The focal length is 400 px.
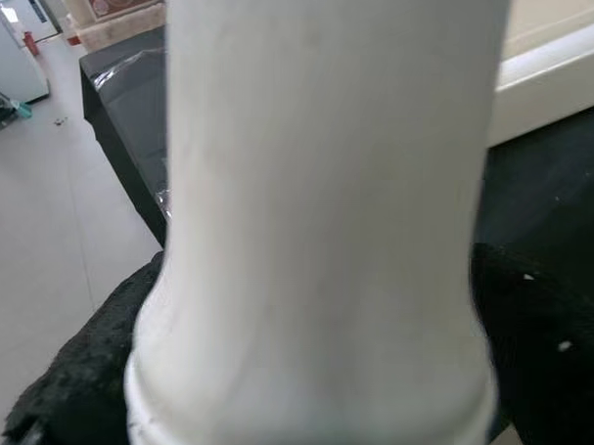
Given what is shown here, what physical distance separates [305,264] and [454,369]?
29 millimetres

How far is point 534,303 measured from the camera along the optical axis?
0.207 ft

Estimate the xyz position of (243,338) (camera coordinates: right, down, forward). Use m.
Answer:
(-0.008, 0.018, 0.061)

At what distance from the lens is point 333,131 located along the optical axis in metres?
0.061

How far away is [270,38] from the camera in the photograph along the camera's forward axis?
0.080 m

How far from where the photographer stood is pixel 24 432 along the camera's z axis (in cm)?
5.1

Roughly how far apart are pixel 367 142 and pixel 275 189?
0.016m

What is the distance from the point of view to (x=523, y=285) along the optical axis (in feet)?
0.217

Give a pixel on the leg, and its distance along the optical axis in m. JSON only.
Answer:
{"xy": [317, 217], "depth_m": 0.062}

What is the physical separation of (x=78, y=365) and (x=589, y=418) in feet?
0.260

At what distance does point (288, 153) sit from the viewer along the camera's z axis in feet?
0.204

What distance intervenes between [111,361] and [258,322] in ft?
0.070

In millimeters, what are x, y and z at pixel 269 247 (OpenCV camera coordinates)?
(-4, 4, 64)

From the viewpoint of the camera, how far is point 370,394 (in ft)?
0.186

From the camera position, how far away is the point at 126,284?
6.9 centimetres
